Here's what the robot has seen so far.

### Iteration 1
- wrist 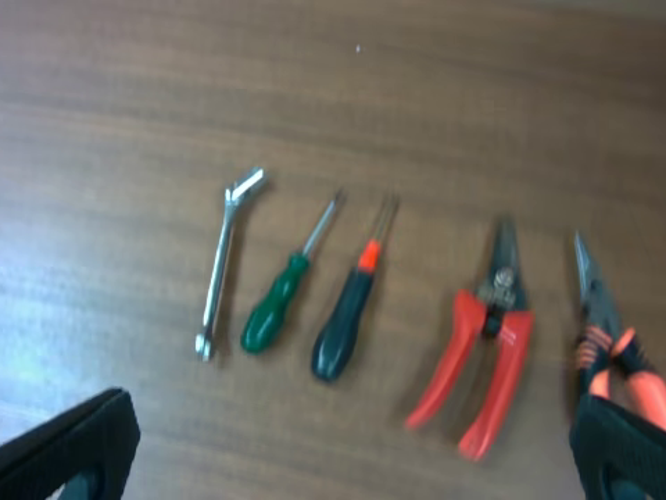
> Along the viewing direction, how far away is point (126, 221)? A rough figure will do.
33 cm
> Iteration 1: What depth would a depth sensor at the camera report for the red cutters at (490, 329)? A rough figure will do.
28 cm
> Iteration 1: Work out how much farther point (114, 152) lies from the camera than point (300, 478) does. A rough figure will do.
12 cm

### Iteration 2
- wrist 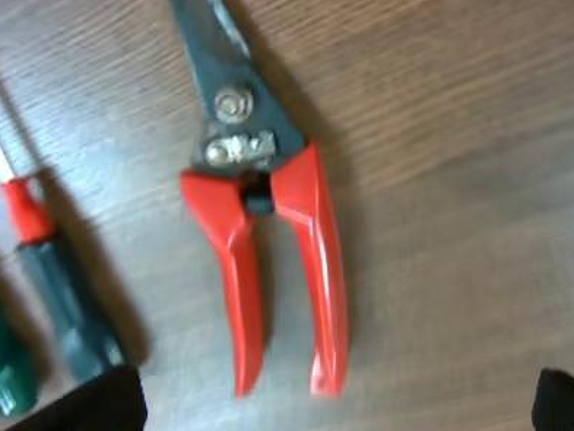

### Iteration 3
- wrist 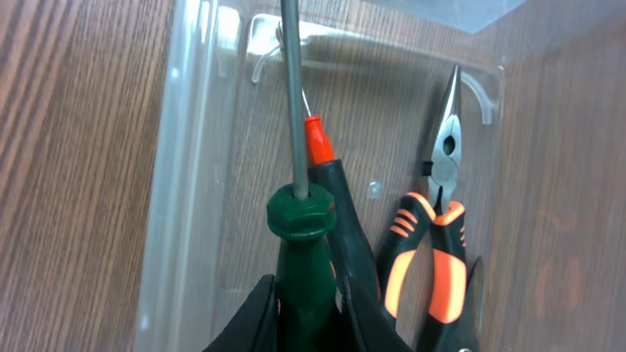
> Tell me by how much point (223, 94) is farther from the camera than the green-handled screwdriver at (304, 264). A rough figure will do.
8 cm
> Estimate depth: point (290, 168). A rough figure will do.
17 cm
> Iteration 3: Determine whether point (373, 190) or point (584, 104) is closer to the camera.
point (373, 190)
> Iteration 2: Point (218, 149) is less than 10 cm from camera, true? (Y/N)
N
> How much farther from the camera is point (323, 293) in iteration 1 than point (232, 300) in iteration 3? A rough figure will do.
14 cm
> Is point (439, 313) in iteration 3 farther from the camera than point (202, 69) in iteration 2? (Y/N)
Y
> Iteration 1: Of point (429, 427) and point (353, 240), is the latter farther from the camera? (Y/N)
Y
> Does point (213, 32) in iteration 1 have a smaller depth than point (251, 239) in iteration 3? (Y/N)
N
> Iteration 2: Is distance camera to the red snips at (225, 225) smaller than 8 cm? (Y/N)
N
